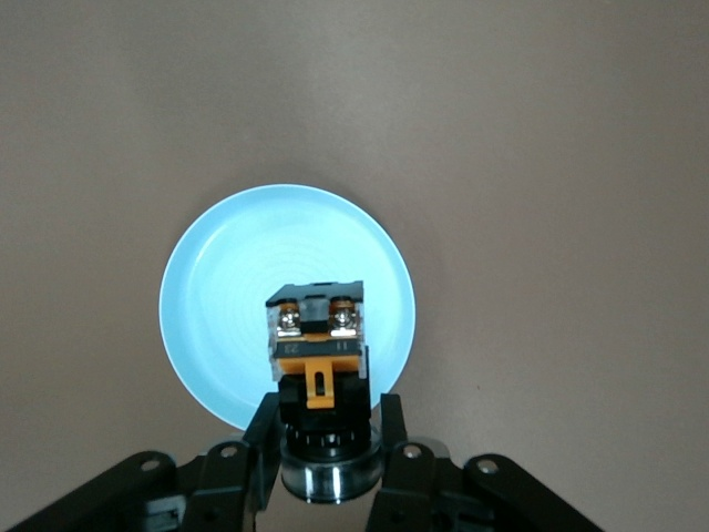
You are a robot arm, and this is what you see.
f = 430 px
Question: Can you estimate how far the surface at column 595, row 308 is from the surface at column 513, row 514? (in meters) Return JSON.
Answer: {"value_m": 0.274}

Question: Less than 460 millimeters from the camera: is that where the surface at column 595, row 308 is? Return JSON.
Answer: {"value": true}

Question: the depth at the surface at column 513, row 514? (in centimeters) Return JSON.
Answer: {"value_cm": 9.3}

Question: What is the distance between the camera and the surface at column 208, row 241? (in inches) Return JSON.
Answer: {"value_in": 12.4}

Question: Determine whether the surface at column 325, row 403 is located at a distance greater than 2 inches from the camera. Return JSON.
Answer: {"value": true}

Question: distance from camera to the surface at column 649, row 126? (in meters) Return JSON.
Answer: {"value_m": 0.311}

